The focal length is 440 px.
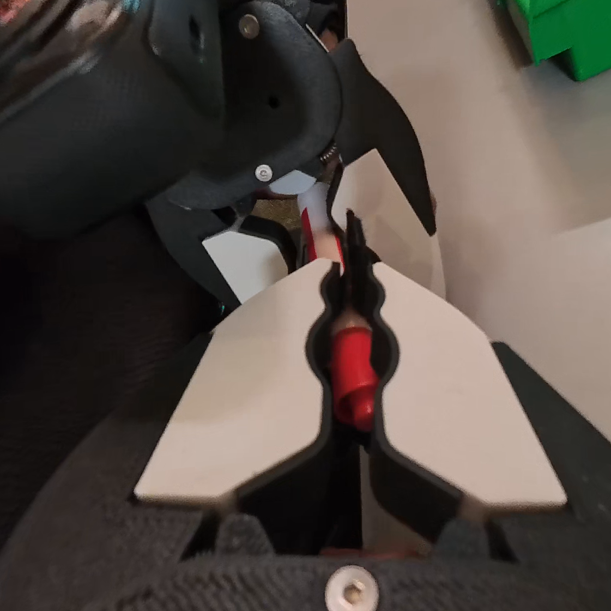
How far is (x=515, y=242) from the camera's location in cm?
19.7

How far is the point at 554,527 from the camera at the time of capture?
0.06 m

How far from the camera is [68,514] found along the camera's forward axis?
67 mm

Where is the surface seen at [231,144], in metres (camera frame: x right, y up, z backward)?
(-0.023, 0.053, -0.147)

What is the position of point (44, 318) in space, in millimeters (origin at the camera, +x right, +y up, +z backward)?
(-144, -7, -270)

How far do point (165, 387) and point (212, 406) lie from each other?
11 millimetres

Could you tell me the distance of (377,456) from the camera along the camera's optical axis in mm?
75

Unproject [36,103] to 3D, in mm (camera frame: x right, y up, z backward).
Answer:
(-35, 27, -62)

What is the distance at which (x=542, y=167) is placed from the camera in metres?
0.20

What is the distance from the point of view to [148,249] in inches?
12.99

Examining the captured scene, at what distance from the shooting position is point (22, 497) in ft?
0.76

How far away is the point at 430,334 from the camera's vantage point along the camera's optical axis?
0.315 feet

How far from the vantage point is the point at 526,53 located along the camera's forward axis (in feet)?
0.80
